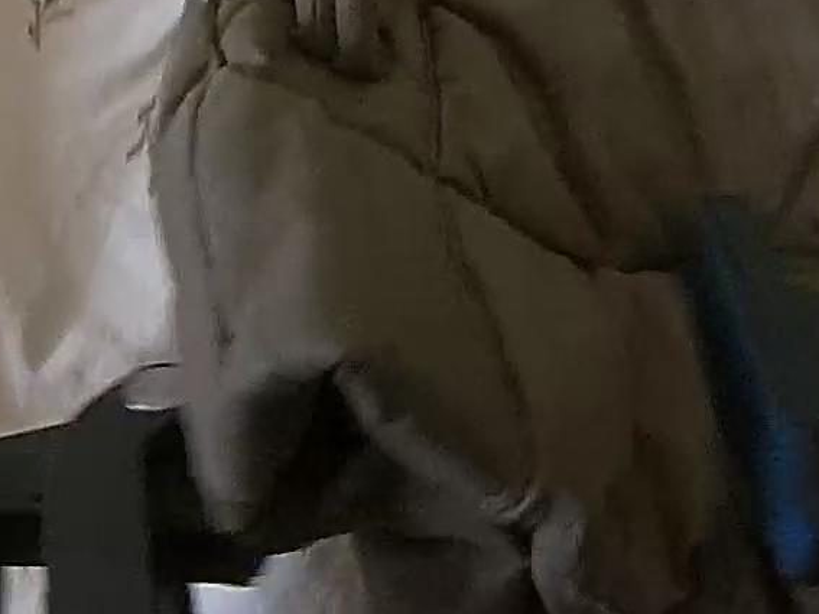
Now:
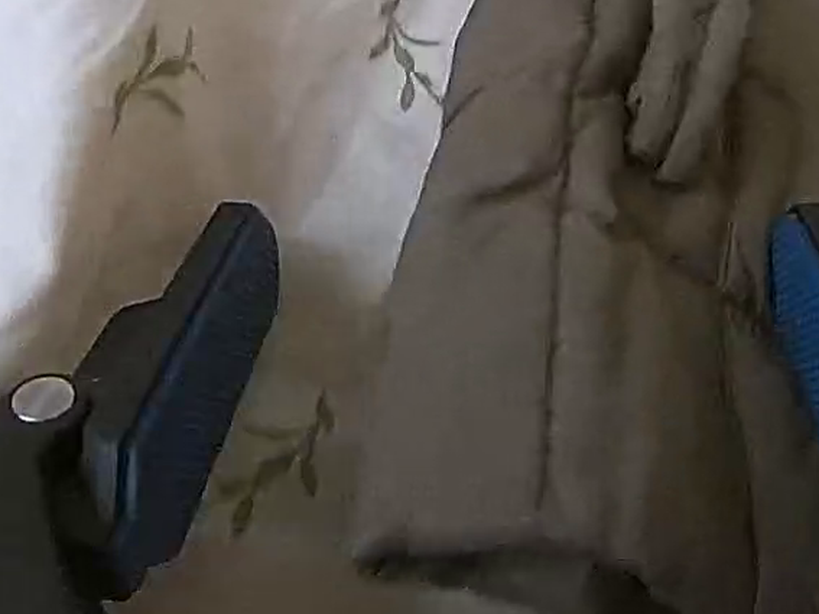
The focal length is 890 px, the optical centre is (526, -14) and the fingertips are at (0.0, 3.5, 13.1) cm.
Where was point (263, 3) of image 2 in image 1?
[37, 137]
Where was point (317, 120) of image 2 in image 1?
[84, 219]
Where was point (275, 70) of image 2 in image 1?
[47, 186]
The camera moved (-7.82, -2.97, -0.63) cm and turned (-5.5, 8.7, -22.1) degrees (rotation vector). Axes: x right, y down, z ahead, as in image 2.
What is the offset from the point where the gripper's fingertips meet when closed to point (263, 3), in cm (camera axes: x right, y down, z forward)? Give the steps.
Match in image 1: (37, 137)
Lens distortion: too large to triangulate
Estimated depth ~ 14.6 cm
Right of the camera = (x - centre x) * depth / focal length = (263 - 526) * 14.6 / 890 = -4.3 cm
Down from the camera = (y - centre y) * depth / focal length = (3 - (-14)) * 14.6 / 890 = 0.3 cm
From the fingertips = (right, down, depth) - fingertips = (-4.3, 0.3, 14.6) - (0.0, 3.5, 13.1) = (-4.3, -3.2, 1.5) cm
Between the fingers? no
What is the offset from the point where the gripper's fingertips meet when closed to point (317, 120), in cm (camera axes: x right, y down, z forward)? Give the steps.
Match in image 1: (84, 219)
Lens distortion: too large to triangulate
Estimated depth ~ 13.8 cm
Right of the camera = (x - centre x) * depth / focal length = (317 - 526) * 13.8 / 890 = -3.2 cm
Down from the camera = (y - centre y) * depth / focal length = (120 - (-14)) * 13.8 / 890 = 2.1 cm
From the fingertips = (right, down, depth) - fingertips = (-3.2, 2.1, 13.8) - (0.0, 3.5, 13.1) = (-3.2, -1.4, 0.7) cm
Between the fingers? maybe
